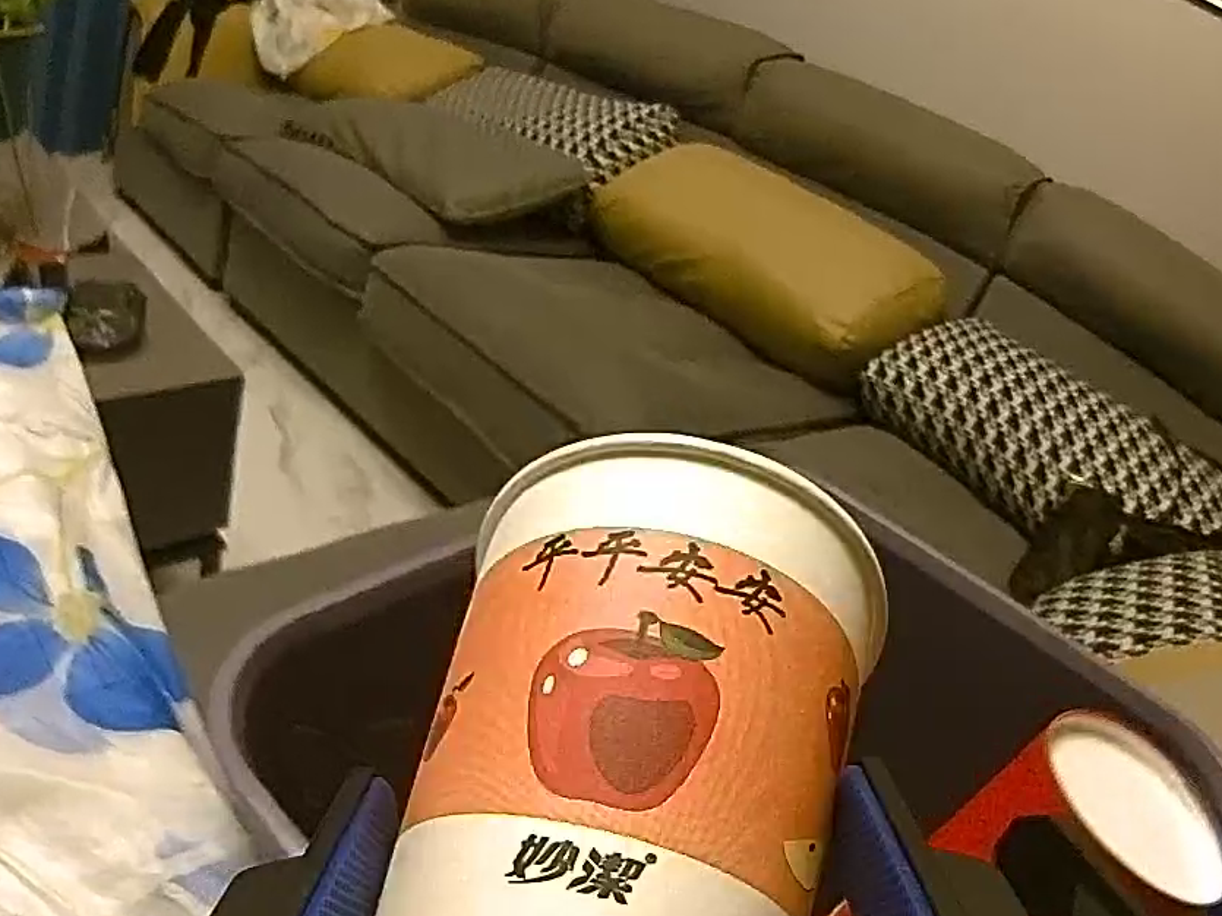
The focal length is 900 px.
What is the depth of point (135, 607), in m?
0.258
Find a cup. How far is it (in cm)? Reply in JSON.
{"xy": [608, 861], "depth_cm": 9.0}
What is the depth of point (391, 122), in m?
1.623
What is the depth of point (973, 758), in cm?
29.5
